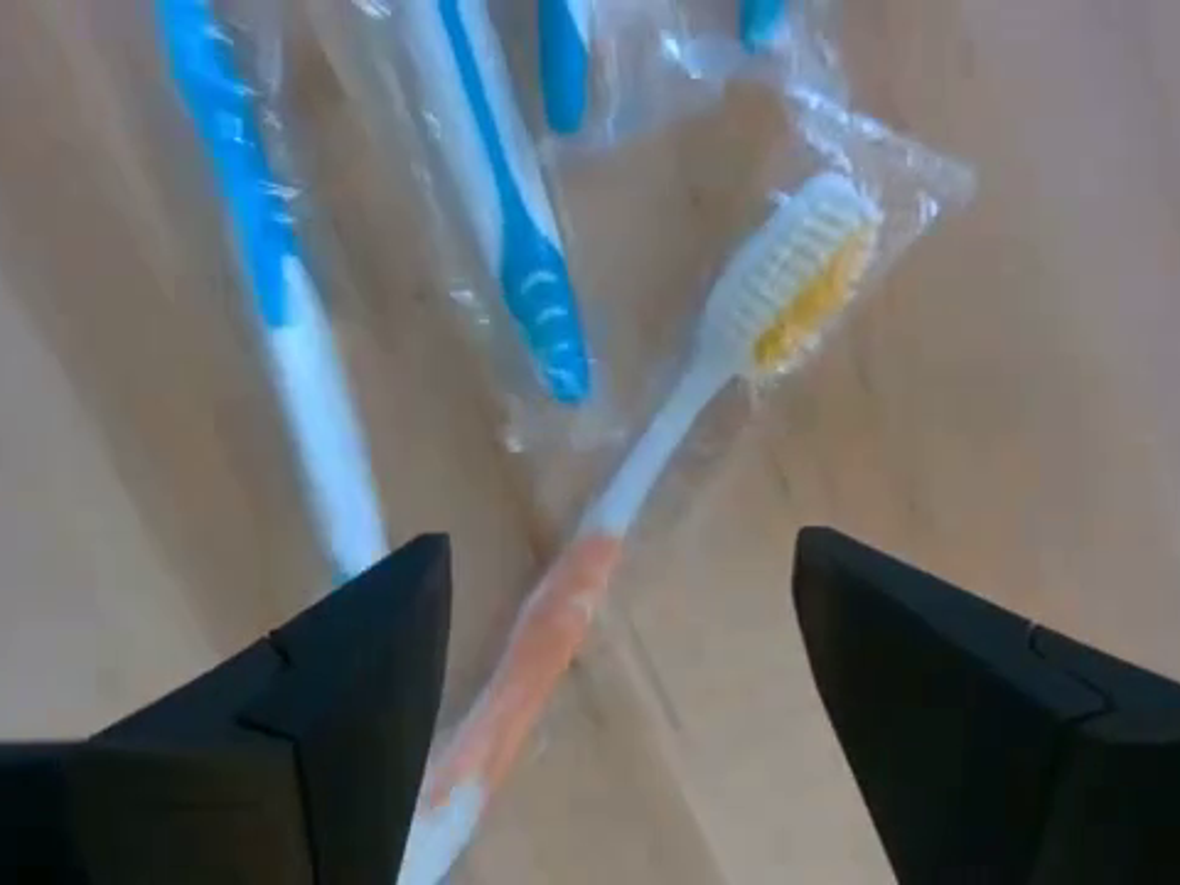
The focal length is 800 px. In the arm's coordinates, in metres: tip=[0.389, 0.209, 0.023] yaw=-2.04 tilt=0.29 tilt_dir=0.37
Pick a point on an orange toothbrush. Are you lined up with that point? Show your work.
Orange toothbrush: pixel (593, 532)
Spot straight below the gripper: (660, 520)
Offset right in the image ≈ -0.011 m
Offset up in the image ≈ -0.002 m
Image right, in the arm's axes = (cos(yaw), sin(yaw)) = (cos(-2.04), sin(-2.04)) = (-0.452, -0.892)
Image up, in the arm's axes = (-sin(yaw), cos(yaw)) = (0.892, -0.452)
Move = offset right × image right + offset up × image up = -0.011 × (-0.452, -0.892) + (-0.002) × (0.892, -0.452) = (0.003, 0.011) m
Target = tip + move = (0.389, 0.209) + (0.003, 0.011) = (0.392, 0.220) m
Length of the move = √(0.003² + 0.011²) = 0.011 m
Lined up (within 0.02 m)? 0.011 < 0.02, so yes
